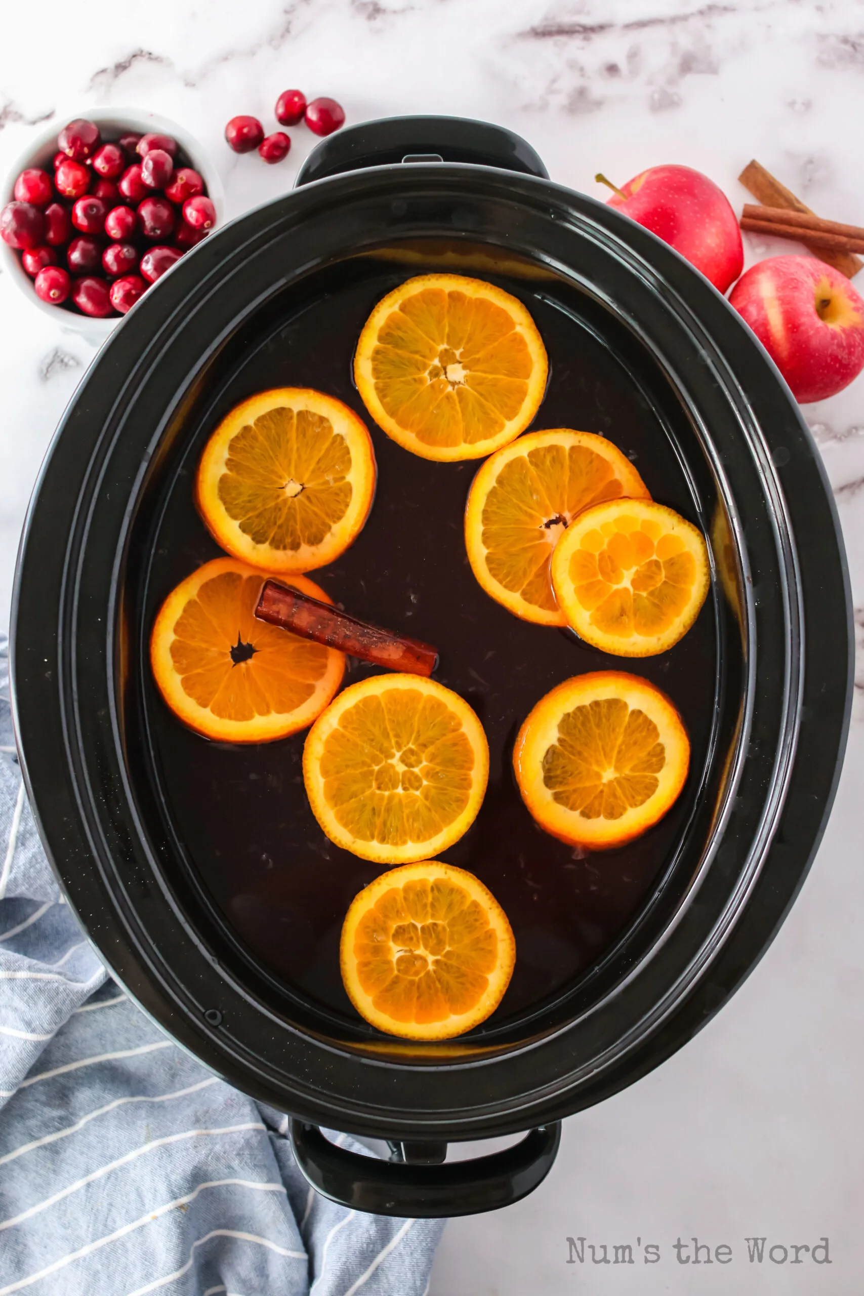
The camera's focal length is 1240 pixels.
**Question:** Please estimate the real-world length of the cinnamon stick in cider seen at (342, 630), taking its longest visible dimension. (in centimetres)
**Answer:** 7.4 centimetres.

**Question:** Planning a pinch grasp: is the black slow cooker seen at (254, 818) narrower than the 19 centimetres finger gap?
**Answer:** No.

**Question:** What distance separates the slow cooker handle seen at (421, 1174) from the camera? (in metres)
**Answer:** 0.494 metres.

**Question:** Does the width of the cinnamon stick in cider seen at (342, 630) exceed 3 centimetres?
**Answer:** No.

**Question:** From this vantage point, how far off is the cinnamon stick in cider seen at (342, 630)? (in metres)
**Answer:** 0.486 metres.

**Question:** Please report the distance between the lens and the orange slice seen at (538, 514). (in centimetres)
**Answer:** 49.8 centimetres.

